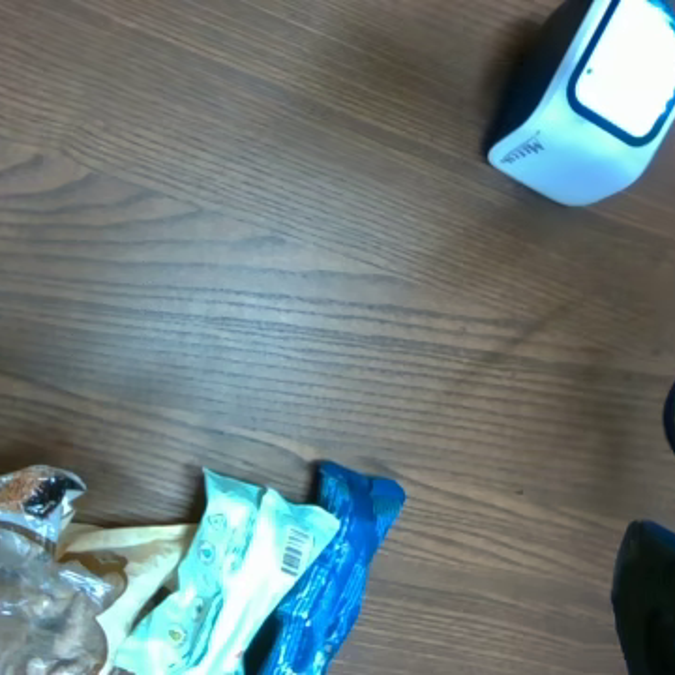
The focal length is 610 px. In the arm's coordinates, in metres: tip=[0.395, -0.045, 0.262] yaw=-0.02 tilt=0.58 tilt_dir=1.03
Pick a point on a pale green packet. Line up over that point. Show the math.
Pale green packet: at (265, 535)
Going straight down, the gripper lands at: (137, 412)
Error right in the image ≈ 0.064 m
Error up in the image ≈ -0.063 m
Image right, in the arm's axes = (cos(yaw), sin(yaw)) = (cos(-0.02), sin(-0.02)) = (1.000, -0.020)
Image up, in the arm's axes = (-sin(yaw), cos(yaw)) = (0.020, 1.000)
Move = error right * image right + error up * image up = 0.064 * (1.000, -0.020) + (-0.063) * (0.020, 1.000) = (0.063, -0.064) m
New position = tip + move = (0.395, -0.045) + (0.063, -0.064) = (0.458, -0.109) m
Distance to move = sqrt(0.063^2 + (-0.064)^2) = 0.090 m
Lined up already (within 0.02 m)? 0.090 >= 0.02, so no
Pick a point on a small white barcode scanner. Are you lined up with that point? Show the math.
Small white barcode scanner: at (606, 75)
Going straight down, the gripper lands at: (137, 412)
Error right in the image ≈ 0.267 m
Error up in the image ≈ 0.205 m
Image right, in the arm's axes = (cos(yaw), sin(yaw)) = (cos(-0.02), sin(-0.02)) = (1.000, -0.020)
Image up, in the arm's axes = (-sin(yaw), cos(yaw)) = (0.020, 1.000)
Move = error right * image right + error up * image up = 0.267 * (1.000, -0.020) + 0.205 * (0.020, 1.000) = (0.271, 0.200) m
New position = tip + move = (0.395, -0.045) + (0.271, 0.200) = (0.666, 0.155) m
Distance to move = sqrt(0.271^2 + 0.200^2) = 0.337 m
Lined up (within 0.02 m)? 0.337 >= 0.02, so no
